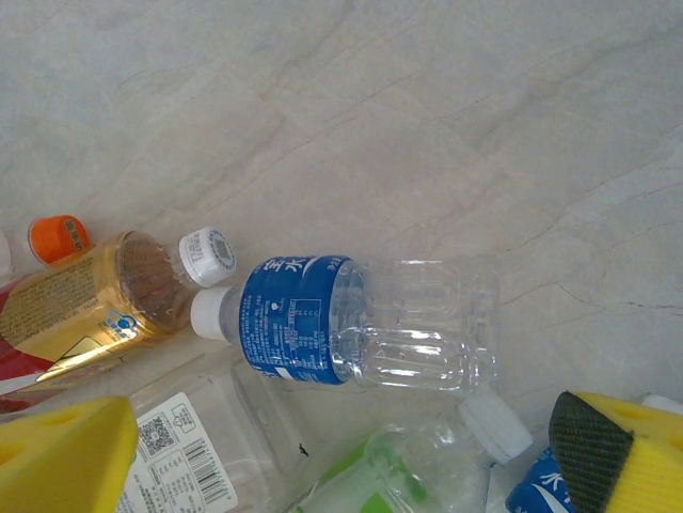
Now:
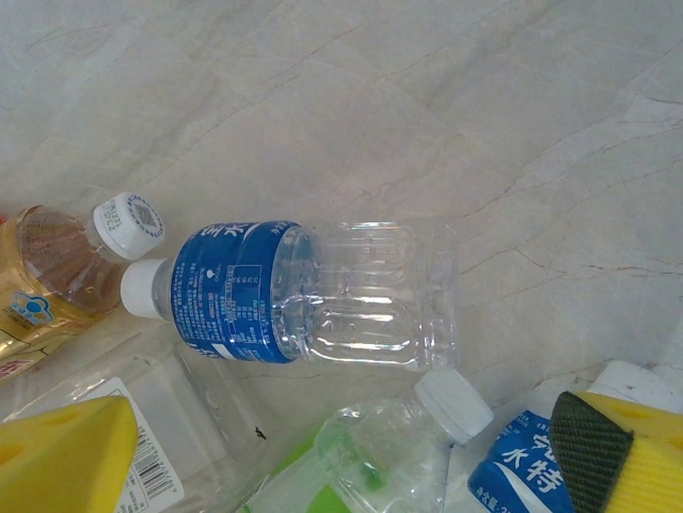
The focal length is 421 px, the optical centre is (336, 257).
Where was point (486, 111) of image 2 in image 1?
[531, 154]
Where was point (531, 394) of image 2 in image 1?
hidden
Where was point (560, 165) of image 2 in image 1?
[602, 206]
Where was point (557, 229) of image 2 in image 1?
[598, 266]
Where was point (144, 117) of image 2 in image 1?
[216, 148]
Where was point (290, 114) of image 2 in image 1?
[349, 151]
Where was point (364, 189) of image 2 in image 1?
[414, 222]
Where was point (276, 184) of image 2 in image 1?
[334, 213]
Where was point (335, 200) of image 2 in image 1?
[387, 230]
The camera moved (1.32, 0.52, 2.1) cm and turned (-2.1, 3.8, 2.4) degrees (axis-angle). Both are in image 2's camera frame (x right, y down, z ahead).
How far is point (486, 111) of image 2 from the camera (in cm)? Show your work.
Same point in image 1: (531, 154)
Lens distortion: small
Without the rotation = (531, 154) rotated by (2.1, -3.8, -2.4) degrees = (495, 133)
Parallax in y = 133 - 111 = 22 px
Pixels from centre = 133 - 257 = -124 px
Depth = (focal length × move down - pixels from centre × move ahead) / parallax = (421 × 0.52 - (-124) × 2.1) / 22 = (218.92 - (-260.4)) / 22 = 479.32 / 22 = 21.8 cm
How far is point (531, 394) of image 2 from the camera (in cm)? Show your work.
Same point in image 1: hidden, so can't triangulate
Estimated depth ≈ 20.6 cm
